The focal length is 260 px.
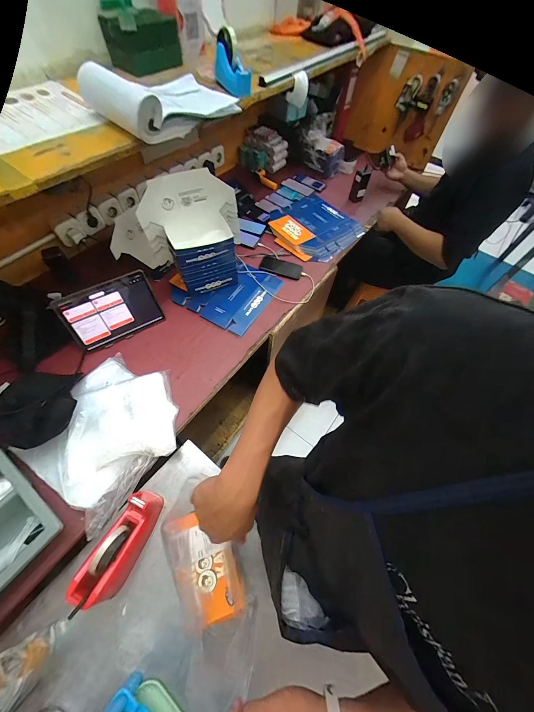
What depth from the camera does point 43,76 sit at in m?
0.747

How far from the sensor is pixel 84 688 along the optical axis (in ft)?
1.628

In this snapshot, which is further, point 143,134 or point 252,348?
point 252,348

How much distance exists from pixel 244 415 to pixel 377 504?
4.067 ft

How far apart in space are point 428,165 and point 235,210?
1.162 metres

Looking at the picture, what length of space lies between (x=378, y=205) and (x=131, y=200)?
3.727 feet

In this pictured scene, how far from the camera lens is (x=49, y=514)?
52.4cm

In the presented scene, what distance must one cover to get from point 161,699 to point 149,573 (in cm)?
18.9

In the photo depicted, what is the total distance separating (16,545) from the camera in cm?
56.2

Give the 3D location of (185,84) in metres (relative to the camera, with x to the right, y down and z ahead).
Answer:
(-0.245, -0.813, 0.791)

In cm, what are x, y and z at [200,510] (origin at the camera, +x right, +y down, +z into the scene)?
(-9.0, 21.0, 36.0)

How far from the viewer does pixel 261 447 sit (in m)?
0.353

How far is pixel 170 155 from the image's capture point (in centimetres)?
114.1

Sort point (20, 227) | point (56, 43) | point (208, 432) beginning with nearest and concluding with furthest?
point (56, 43) < point (20, 227) < point (208, 432)

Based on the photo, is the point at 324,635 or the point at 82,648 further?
the point at 82,648

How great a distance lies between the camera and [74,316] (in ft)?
2.485

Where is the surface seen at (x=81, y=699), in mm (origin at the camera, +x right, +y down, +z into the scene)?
(-343, 636, 490)

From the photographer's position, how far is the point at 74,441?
2.149 ft

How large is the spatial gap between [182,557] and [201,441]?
74.4cm

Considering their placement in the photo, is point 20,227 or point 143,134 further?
point 20,227

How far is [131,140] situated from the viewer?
0.621m

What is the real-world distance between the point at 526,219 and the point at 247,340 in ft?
7.848

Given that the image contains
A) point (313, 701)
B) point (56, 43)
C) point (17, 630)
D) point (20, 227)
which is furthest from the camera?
point (20, 227)
